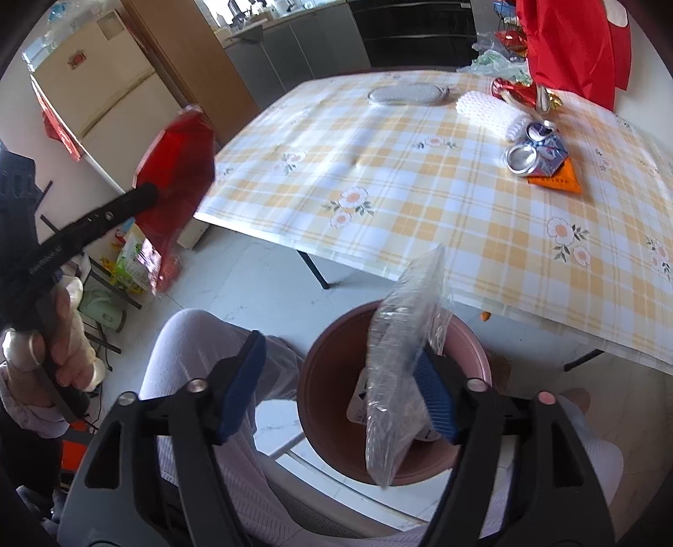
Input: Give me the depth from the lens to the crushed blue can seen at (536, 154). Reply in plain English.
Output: Maybe 22.7 centimeters.
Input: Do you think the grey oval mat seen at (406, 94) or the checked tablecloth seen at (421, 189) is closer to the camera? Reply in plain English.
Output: It looks like the checked tablecloth is nearer.
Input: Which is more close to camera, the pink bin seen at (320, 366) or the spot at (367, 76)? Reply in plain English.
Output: Pretty sure it's the pink bin seen at (320, 366).
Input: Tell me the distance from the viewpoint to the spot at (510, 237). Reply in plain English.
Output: Somewhere near 23.0 centimeters.
